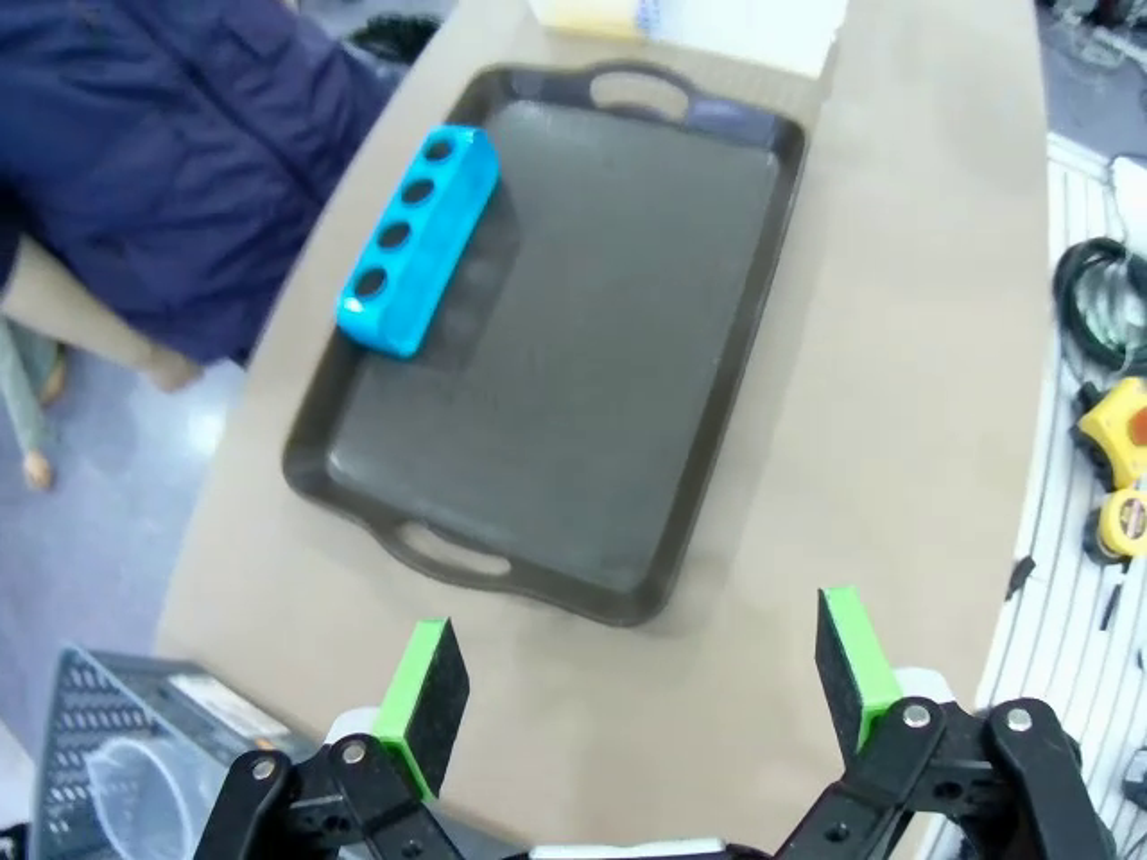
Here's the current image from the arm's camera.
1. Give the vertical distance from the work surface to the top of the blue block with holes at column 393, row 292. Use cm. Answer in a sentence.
Its top is 6.4 centimeters up.
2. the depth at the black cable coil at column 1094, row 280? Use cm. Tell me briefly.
Estimated at 51.2 centimeters.
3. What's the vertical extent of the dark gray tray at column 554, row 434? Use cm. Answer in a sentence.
I'd say 2.3 centimeters.
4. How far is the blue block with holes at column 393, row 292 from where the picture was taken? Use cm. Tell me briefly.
About 41.7 centimeters.
